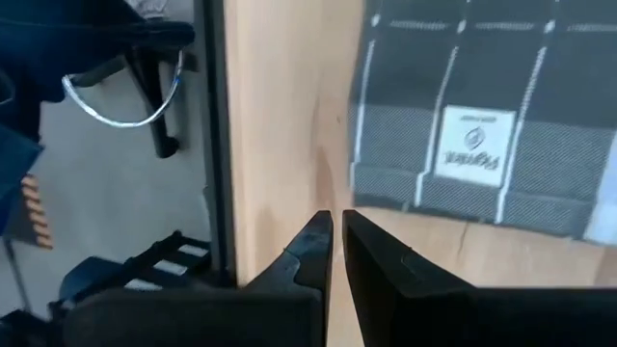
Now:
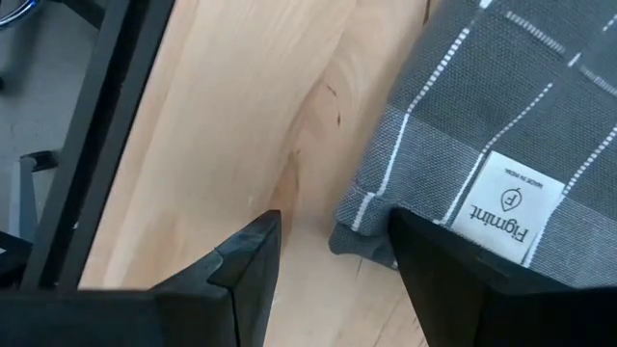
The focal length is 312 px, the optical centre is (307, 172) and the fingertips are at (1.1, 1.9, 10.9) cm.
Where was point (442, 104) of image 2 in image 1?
[385, 89]
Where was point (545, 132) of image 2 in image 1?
[477, 77]
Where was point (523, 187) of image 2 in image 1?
[481, 125]
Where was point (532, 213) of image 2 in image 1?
[496, 143]
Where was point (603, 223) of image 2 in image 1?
[567, 131]
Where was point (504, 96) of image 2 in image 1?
[427, 68]
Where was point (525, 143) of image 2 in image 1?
[467, 91]
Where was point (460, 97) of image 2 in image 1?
[395, 80]
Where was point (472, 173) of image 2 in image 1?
[434, 128]
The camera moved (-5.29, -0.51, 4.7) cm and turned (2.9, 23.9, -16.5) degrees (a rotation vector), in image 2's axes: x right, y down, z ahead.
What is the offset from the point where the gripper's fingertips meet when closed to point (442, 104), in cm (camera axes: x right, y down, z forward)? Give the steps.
Match in image 1: (385, 89)
Lens distortion: small
With the camera's turn undone = (385, 89) rotated by (-2.9, -23.9, 16.5) degrees = (272, 114)
Parallax in x = 272 − 442 = -170 px
Pixels from centre = 272 − 307 = -35 px
Depth = (focal length × move right − pixels from centre × move ahead) / parallax = (312 × (-5.29) − (-35) × 4.7) / (-170) = (-1650.48 − (-164.5)) / (-170) = -1485.98 / (-170) = 8.7 cm
Right of the camera = (x − centre x) × depth / focal length = (442 − 307) × 8.7 / 312 = 3.8 cm
Down from the camera = (y − centre y) × depth / focal length = (104 − 172) × 8.7 / 312 = -1.9 cm
From the fingertips = (right, down, depth) − fingertips = (3.8, -1.9, 8.7) − (1.1, 1.9, 10.9) = (2.7, -3.8, -2.2) cm
Between the fingers? no
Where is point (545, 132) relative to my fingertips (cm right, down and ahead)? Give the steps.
Match in image 1: (477, 77)
Lens distortion: small
With the camera's turn undone = (477, 77) rotated by (-2.9, -23.9, 16.5) degrees = (348, 133)
Parallax in x = 348 − 545 = -197 px
Pixels from centre = 348 − 307 = 41 px
Depth = (focal length × move right − pixels from centre × move ahead) / parallax = (312 × (-5.29) − 41 × 4.7) / (-197) = (-1650.48 − 192.7) / (-197) = -1843.18 / (-197) = 9.4 cm
Right of the camera = (x − centre x) × depth / focal length = (545 − 307) × 9.4 / 312 = 7.2 cm
Down from the camera = (y − centre y) × depth / focal length = (132 − 172) × 9.4 / 312 = -1.2 cm
From the fingertips = (right, down, depth) − fingertips = (7.2, -1.2, 9.4) − (1.1, 1.9, 10.9) = (6.1, -3.1, -1.5) cm
Between the fingers? no
